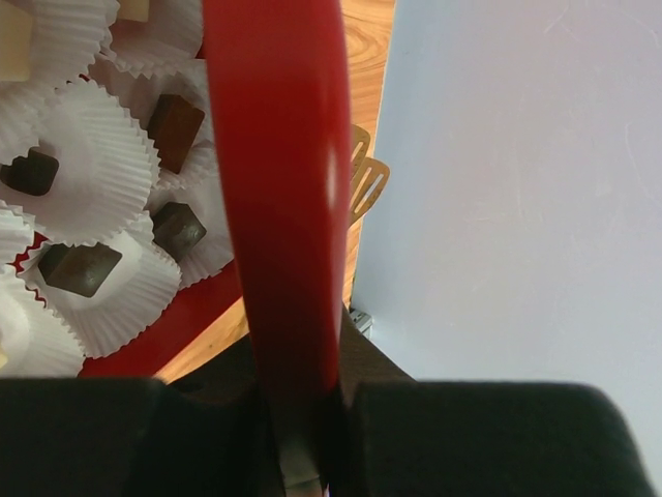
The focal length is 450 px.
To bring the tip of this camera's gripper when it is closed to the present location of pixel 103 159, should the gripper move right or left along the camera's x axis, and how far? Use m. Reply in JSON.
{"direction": "left", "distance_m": 0.095}

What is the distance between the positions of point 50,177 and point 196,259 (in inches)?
3.77

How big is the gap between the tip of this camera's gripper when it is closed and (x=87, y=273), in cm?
12.5

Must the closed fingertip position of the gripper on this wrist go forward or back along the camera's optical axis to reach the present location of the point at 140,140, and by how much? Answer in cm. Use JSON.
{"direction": "forward", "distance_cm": 4.8}

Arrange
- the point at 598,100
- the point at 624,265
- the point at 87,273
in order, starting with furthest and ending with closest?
the point at 624,265 → the point at 598,100 → the point at 87,273

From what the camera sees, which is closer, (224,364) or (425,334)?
(224,364)

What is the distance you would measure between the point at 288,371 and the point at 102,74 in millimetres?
183

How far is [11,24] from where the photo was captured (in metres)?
0.15

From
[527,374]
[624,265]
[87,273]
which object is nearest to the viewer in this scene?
[87,273]

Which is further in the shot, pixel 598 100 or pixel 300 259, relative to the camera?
pixel 598 100

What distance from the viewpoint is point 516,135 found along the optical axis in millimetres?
459

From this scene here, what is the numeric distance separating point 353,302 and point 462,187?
248 mm

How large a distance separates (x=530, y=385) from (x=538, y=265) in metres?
0.51

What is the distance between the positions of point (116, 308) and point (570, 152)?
42.5cm

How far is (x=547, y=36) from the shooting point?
16.19 inches

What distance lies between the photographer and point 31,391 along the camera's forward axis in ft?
0.11

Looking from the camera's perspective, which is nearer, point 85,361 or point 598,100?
point 85,361

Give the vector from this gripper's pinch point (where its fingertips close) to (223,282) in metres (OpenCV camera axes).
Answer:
(-0.058, 0.001, 0.117)

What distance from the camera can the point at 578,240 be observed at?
46.4 centimetres

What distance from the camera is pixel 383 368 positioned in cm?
8.4

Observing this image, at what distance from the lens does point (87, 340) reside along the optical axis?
0.707ft

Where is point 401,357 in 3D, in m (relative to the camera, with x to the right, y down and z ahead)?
(0.105, 0.161, 0.660)

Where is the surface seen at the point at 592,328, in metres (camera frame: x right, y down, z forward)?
(0.290, 0.089, 0.491)

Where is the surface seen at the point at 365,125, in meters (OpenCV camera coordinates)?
(0.033, -0.119, 0.430)

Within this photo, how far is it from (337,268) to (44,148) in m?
0.18

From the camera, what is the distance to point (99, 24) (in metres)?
0.17

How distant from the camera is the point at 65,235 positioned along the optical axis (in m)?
0.18
